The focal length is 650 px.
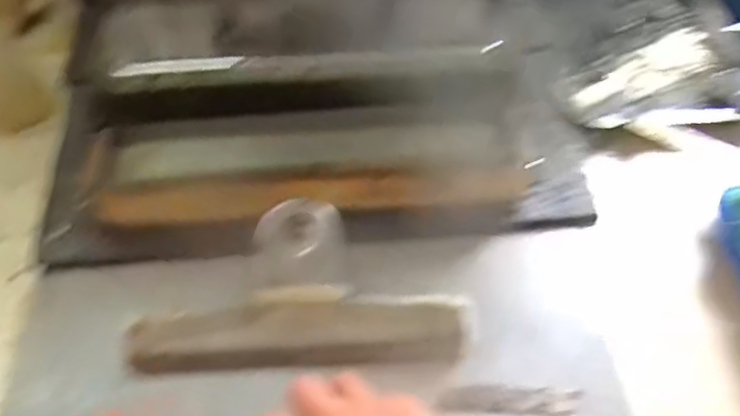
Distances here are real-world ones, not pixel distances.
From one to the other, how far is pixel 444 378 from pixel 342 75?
0.24 m

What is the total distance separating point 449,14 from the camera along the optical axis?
580 mm

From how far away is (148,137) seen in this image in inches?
19.33

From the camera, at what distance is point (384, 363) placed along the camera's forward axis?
0.45m

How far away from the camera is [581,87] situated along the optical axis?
0.59 m

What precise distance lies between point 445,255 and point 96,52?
32.3cm

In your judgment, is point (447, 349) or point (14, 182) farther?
point (14, 182)

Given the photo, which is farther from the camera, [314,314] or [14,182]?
[14,182]

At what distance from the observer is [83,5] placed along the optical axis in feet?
1.82

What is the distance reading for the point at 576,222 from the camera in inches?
20.79

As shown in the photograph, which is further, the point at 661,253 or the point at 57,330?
the point at 661,253

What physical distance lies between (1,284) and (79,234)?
70 mm

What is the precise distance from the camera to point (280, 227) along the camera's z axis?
0.44 m

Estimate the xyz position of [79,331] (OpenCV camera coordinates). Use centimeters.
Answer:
(-21.1, 8.9, 46.9)

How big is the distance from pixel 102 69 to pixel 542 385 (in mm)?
408

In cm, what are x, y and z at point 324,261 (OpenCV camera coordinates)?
(-3.2, 3.7, 45.2)

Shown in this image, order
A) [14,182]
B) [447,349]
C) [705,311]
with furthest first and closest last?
[14,182]
[705,311]
[447,349]

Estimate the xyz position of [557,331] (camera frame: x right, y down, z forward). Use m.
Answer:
(0.136, 0.089, 0.469)

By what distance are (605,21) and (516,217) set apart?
1.024 feet

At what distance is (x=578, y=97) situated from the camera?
1.906 ft

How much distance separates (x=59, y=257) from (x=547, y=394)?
37.8 centimetres

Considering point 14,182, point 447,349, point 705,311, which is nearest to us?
point 447,349

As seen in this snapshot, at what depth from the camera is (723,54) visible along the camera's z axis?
62.1cm
